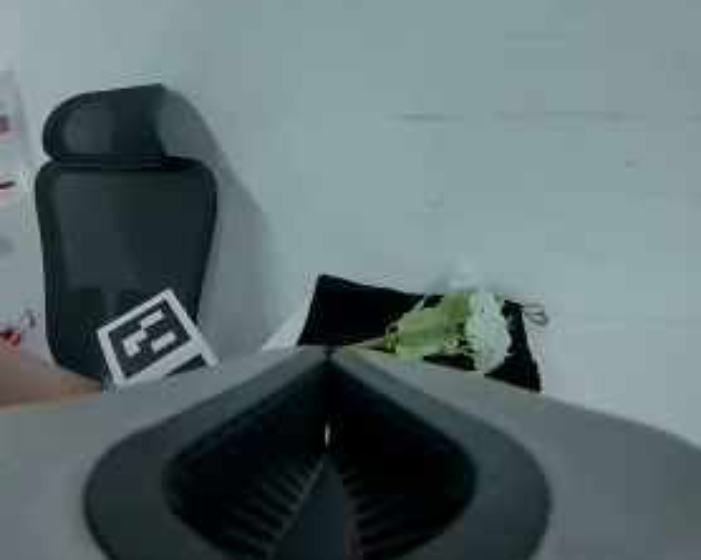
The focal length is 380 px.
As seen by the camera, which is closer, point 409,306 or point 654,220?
point 654,220

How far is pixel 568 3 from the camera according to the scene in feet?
1.211

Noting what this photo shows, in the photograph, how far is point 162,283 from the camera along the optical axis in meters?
0.689

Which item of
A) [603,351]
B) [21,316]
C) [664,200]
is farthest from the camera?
[21,316]

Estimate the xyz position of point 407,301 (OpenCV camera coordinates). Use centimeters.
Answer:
(9.2, 3.6, 63.1)

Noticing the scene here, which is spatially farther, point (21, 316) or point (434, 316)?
point (21, 316)

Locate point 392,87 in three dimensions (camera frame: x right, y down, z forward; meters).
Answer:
(0.064, -0.281, 0.509)

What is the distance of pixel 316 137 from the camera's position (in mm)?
585

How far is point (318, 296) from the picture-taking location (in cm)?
65.8

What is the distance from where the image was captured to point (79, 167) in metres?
0.669

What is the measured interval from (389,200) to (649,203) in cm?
37.6

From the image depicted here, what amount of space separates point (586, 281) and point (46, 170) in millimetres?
1063

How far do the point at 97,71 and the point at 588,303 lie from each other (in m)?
1.093

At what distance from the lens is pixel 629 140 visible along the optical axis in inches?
16.32

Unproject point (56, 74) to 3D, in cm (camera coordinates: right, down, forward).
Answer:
(-79.0, -49.3, 75.0)

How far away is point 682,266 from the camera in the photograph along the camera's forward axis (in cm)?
44.9

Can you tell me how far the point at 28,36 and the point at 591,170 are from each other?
1415mm

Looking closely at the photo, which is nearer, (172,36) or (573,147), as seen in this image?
(573,147)

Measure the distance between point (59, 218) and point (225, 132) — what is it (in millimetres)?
454

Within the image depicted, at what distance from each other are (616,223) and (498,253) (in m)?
0.174

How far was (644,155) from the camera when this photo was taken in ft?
1.360

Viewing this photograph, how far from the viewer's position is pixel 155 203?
25.32 inches

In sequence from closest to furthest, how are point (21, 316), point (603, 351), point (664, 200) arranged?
point (664, 200) → point (603, 351) → point (21, 316)
